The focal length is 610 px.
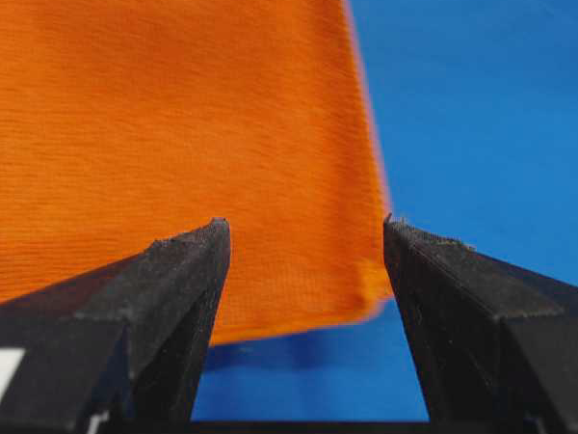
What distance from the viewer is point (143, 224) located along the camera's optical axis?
0.21m

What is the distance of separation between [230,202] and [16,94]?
0.08m

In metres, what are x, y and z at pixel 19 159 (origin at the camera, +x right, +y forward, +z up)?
(-0.092, 0.209, 0.020)

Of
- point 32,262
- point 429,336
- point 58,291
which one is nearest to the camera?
point 58,291

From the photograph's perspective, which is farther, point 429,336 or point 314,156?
point 314,156

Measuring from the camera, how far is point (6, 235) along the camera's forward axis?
202 millimetres

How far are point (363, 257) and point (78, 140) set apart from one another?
0.11 meters

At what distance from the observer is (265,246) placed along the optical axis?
0.693 ft

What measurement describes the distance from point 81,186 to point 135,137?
25 mm

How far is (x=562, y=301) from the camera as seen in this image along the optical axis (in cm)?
9.1

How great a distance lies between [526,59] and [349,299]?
0.12m

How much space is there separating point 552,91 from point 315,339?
131mm

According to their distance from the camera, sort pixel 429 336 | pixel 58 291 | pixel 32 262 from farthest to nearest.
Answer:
pixel 32 262
pixel 429 336
pixel 58 291

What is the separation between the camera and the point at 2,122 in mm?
210

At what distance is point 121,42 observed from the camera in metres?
0.22

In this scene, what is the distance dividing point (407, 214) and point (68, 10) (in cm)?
14.3

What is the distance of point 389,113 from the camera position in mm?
229

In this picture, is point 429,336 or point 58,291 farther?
point 429,336

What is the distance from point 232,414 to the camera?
0.662 feet

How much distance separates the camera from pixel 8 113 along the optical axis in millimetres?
211

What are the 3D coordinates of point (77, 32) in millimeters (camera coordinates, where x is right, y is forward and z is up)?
(-76, 219, 66)

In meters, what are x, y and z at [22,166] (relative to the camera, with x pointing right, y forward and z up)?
(-0.091, 0.208, 0.017)
